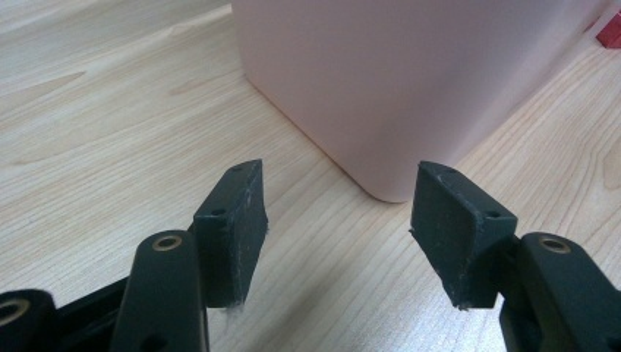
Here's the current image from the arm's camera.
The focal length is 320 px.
Prompt: between the surface at 230,162 and the surface at 113,267 which is further from camera
Response: Of the surface at 230,162 and the surface at 113,267, the camera is farther from the surface at 230,162.

Prompt: Can you tell how far the surface at 494,173 is from the camera, in m? No need to be exact.
Response: The z-distance from the camera to the surface at 494,173 is 0.19m.

Prompt: Can you estimate how far the surface at 230,162 is from the surface at 113,267, in m? No need to be exact.
Response: The estimated distance from the surface at 230,162 to the surface at 113,267 is 0.08m.

Prompt: Of the two, the surface at 254,222 and the surface at 229,119, which is closest to the camera?
Response: The nearer to the camera, of the surface at 254,222 and the surface at 229,119, is the surface at 254,222.

